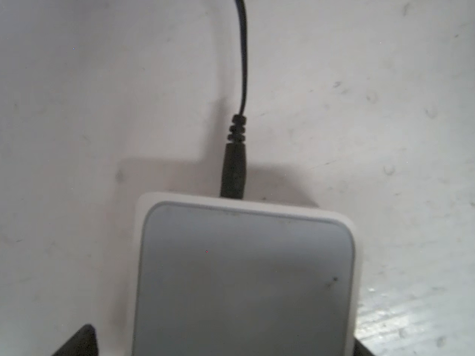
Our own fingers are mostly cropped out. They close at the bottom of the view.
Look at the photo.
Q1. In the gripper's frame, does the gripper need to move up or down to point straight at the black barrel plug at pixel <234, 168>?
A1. Move up.

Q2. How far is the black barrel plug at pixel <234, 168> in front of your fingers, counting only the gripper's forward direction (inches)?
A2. Estimated 0.8 inches.

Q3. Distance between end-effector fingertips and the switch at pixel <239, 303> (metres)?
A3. Distance is 0.028 metres.

